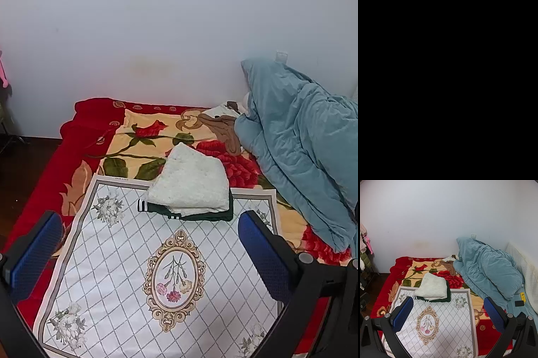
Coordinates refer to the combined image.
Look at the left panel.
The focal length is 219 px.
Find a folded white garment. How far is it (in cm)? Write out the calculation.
Pixel: (191, 180)
Opposite edges: (161, 171), (228, 198)
Size in pixels = √((228 - 161)² + (198 - 171)²) = 72 px
Physical size ≈ 24.9 cm
Distance from the camera = focal length × physical size / size in pixels = 219 × 24.9 / 72 = 75.7 cm
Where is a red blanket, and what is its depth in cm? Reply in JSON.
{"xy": [90, 124], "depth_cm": 115.4}
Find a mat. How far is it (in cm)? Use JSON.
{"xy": [111, 280], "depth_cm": 56.9}
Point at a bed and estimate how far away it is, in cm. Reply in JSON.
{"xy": [37, 192], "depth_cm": 82.8}
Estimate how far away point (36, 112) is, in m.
1.522
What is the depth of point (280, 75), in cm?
80.1
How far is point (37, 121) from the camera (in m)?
1.586
